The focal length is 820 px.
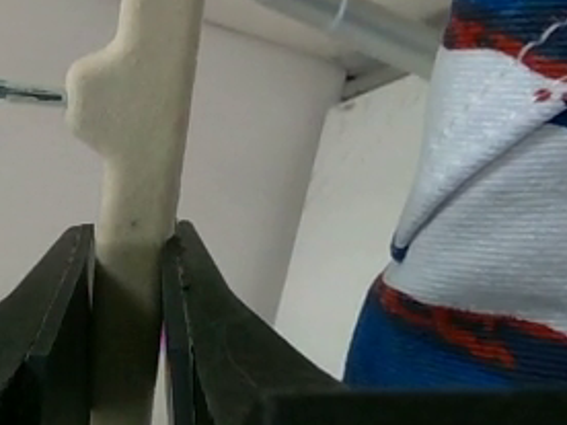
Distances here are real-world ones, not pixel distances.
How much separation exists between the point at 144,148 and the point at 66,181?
800 mm

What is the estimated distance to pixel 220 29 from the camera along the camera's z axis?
3.113 ft

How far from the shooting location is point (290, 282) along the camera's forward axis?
0.943m

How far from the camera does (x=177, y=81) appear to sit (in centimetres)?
11.7

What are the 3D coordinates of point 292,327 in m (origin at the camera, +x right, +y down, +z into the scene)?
(0.007, 0.122, 0.900)

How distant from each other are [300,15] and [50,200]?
58.9cm

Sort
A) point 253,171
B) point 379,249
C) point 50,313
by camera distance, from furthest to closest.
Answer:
point 253,171 > point 379,249 > point 50,313

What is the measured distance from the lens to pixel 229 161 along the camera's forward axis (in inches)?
37.96

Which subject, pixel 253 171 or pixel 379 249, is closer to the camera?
pixel 379 249

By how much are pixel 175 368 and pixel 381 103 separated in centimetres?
81.8

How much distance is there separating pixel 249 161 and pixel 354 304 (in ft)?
0.826

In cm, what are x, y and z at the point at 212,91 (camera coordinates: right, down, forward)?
(-8.4, -14.3, 95.0)

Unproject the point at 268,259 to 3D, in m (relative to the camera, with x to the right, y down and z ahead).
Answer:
(-0.021, 0.055, 0.992)

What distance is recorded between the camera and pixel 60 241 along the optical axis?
12.7cm

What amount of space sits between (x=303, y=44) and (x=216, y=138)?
0.153m

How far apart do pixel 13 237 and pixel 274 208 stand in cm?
31.0

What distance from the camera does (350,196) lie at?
34.64 inches

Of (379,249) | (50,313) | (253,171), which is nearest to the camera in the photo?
(50,313)

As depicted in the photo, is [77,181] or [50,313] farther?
[77,181]

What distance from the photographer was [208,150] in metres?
0.954

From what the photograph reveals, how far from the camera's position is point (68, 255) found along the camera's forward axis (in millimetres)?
119

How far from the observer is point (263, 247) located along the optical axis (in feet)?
3.244

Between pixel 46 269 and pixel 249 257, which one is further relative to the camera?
pixel 249 257
